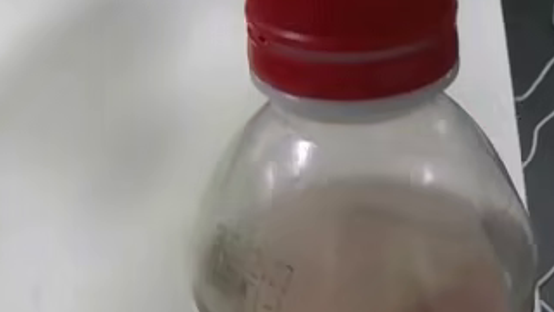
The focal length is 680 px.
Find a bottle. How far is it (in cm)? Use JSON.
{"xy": [364, 292], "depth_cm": 10.8}
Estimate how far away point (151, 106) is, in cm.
47.4
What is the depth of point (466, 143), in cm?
11.3
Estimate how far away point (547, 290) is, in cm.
136.8
